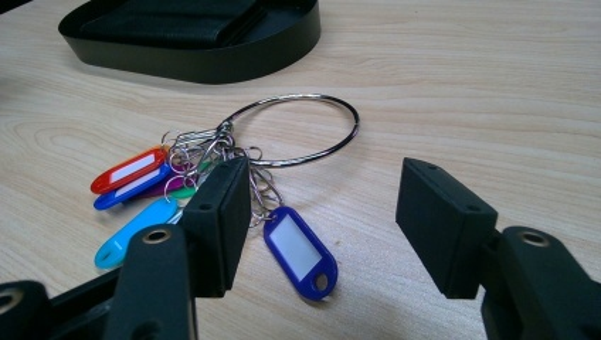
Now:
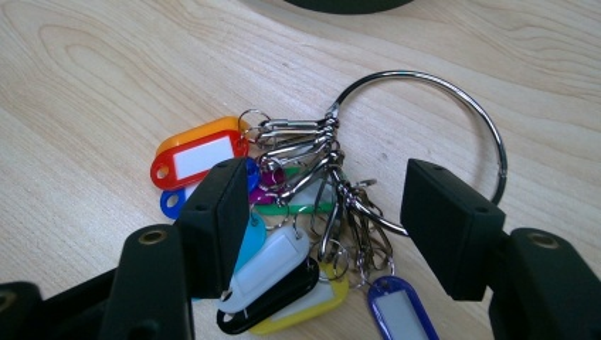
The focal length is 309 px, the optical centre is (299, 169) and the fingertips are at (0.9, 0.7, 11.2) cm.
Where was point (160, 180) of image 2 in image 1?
[97, 188]
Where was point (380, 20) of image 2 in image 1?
[268, 78]
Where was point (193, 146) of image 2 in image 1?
[126, 165]
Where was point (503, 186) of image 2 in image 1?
[356, 128]
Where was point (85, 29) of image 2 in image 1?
[67, 126]
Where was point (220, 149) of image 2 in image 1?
[146, 161]
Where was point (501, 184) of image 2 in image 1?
[354, 128]
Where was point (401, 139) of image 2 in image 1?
[287, 132]
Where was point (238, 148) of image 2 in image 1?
[159, 158]
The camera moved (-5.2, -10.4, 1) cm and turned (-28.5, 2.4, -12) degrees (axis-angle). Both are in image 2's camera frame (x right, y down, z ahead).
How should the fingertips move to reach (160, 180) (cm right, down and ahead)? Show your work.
In image 1: (97, 188)
Lens distortion: small
Corrected for the turn = (97, 188) rotated by (28.5, -2.4, 12) degrees = (65, -31)
Parallax in y = -31 - 180 = -211 px
Pixels from centre = -31 - 169 = -200 px
Depth = (focal length * move down - pixels from centre * move ahead) / parallax = (309 * (-10.4) - (-200) * 1) / (-211) = (-3213.6 - (-200)) / (-211) = -3013.6 / (-211) = 14.3 cm
Right of the camera = (x - centre x) * depth / focal length = (160 - 299) * 14.3 / 309 = -6.4 cm
Down from the camera = (y - centre y) * depth / focal length = (180 - 169) * 14.3 / 309 = 0.5 cm
From the fingertips = (right, down, depth) - fingertips = (-6.4, 0.5, 14.3) - (0.9, 0.7, 11.2) = (-7.3, -0.2, 3.1) cm
Is that point where the fingertips would close? no
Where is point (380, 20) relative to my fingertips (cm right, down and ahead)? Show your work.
In image 1: (268, 78)
Lens distortion: small
Corrected for the turn = (268, 78) rotated by (28.5, -2.4, 12) degrees = (288, -148)
Parallax in y = -148 - 20 = -168 px
Pixels from centre = -148 - 169 = -317 px
Depth = (focal length * move down - pixels from centre * move ahead) / parallax = (309 * (-10.4) - (-317) * 1) / (-168) = (-3213.6 - (-317)) / (-168) = -2896.6 / (-168) = 17.2 cm
Right of the camera = (x - centre x) * depth / focal length = (380 - 299) * 17.2 / 309 = 4.5 cm
Down from the camera = (y - centre y) * depth / focal length = (20 - 169) * 17.2 / 309 = -8.3 cm
From the fingertips = (right, down, depth) - fingertips = (4.5, -8.3, 17.2) - (0.9, 0.7, 11.2) = (3.6, -9.0, 6.0) cm
Is that point where the fingertips would close? no
